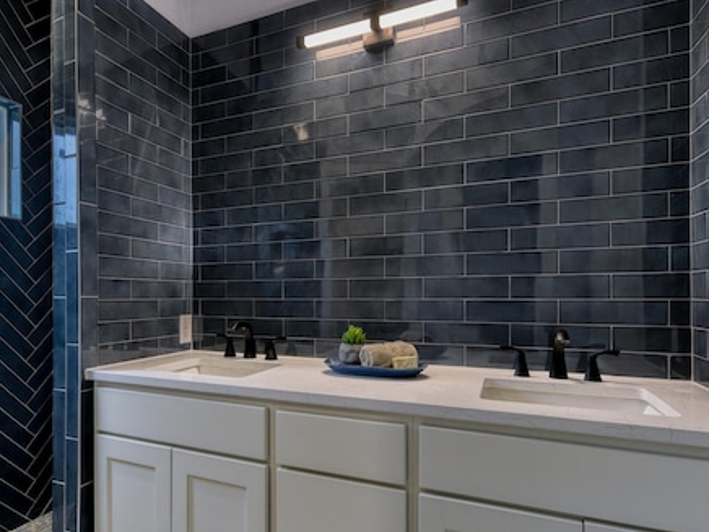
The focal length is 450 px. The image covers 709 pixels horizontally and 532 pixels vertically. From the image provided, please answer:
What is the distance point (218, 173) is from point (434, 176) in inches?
39.4

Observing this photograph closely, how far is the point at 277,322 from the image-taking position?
6.53ft

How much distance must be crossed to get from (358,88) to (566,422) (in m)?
1.46

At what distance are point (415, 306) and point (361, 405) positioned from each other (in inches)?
26.6

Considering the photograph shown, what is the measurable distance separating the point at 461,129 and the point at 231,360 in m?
1.30

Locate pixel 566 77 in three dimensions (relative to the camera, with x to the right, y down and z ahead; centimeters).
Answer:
(70, -63, 170)

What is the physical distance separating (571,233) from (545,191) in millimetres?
170

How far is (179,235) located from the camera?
205cm

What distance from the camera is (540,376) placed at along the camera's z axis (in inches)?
62.8

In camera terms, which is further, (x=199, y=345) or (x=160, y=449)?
(x=199, y=345)

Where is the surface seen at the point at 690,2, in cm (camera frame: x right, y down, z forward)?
(101, -81, 161)

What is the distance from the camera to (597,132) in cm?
165

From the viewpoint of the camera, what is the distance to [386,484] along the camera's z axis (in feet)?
3.88

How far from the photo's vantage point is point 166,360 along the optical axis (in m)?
1.82

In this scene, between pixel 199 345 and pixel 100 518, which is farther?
pixel 199 345

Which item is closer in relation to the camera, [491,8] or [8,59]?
[491,8]

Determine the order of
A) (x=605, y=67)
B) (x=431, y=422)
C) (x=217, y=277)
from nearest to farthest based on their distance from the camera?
(x=431, y=422) < (x=605, y=67) < (x=217, y=277)

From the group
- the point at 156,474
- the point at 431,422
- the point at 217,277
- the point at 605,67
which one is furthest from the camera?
the point at 217,277

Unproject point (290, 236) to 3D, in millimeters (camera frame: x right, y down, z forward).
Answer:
(-297, -126, 1991)

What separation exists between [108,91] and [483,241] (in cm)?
153

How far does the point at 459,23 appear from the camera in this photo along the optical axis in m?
1.82

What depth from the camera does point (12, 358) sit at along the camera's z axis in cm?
210

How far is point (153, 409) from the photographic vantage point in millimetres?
1401
